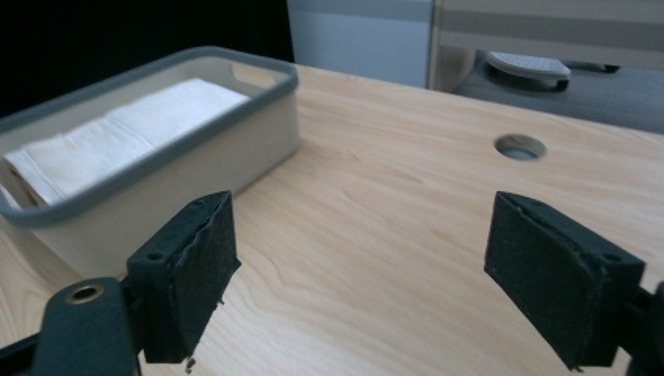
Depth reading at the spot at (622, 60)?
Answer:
Roughly 1027 millimeters.
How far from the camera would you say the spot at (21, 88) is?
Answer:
Roughly 841 millimeters.
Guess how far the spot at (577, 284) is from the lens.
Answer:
Roughly 65 millimeters.
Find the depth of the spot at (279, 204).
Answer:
Roughly 317 millimeters.
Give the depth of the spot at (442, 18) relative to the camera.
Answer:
Roughly 1268 millimeters.
